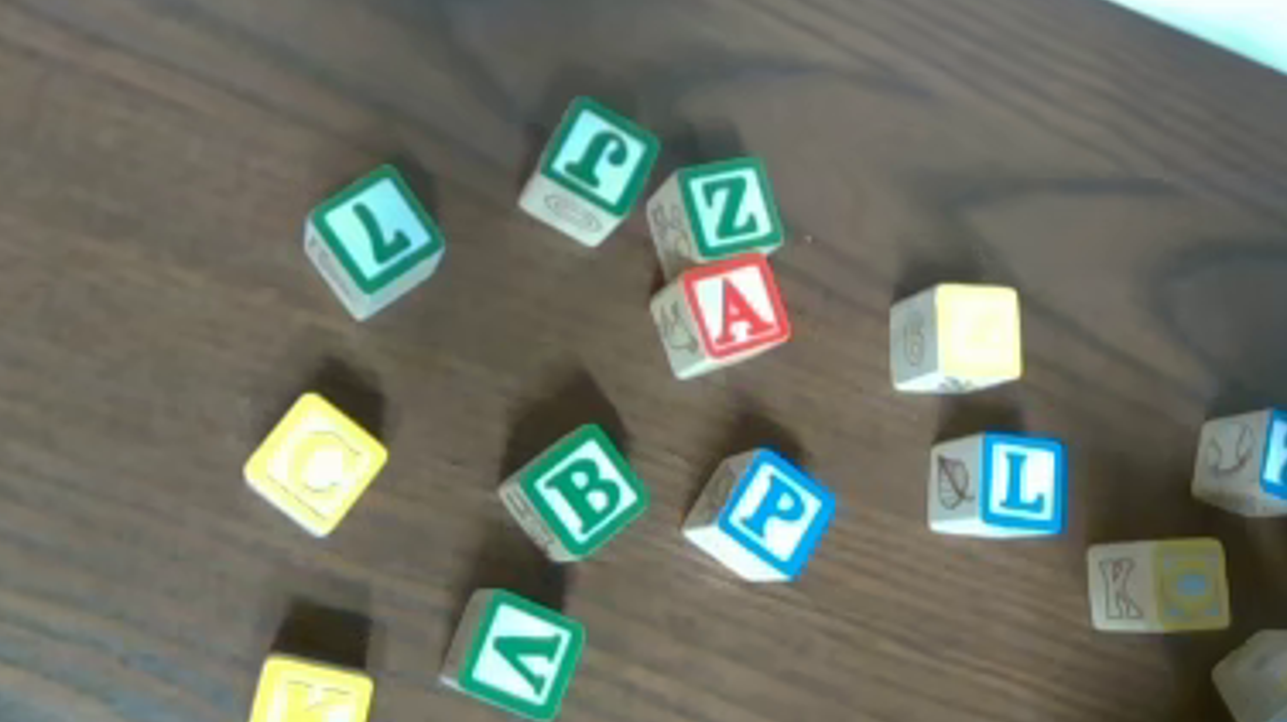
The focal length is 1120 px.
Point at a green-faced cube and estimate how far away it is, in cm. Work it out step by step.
Position in the image: (374, 241)
Edges: (326, 276), (423, 206)
Apparent span = √((423 − 326)² + (276 − 206)²) = 120 px
Actual span ≈ 3.5 cm
Depth = focal length × actual span ÷ apparent span = 1120 × 3.5 ÷ 120 = 32.7 cm
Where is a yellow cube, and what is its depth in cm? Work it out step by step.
Position in the image: (320, 460)
Edges: (282, 507), (349, 421)
Apparent span = √((349 − 282)² + (507 − 421)²) = 109 px
Actual span ≈ 3.0 cm
Depth = focal length × actual span ÷ apparent span = 1120 × 3.0 ÷ 109 = 30.8 cm
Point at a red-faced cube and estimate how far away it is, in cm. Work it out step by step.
Position in the image: (717, 309)
Edges: (663, 333), (777, 295)
Apparent span = √((777 − 663)² + (333 − 295)²) = 120 px
Actual span ≈ 3.7 cm
Depth = focal length × actual span ÷ apparent span = 1120 × 3.7 ÷ 120 = 34.5 cm
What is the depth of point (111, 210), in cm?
33.6
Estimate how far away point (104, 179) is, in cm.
33.7
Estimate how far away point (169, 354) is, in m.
0.335
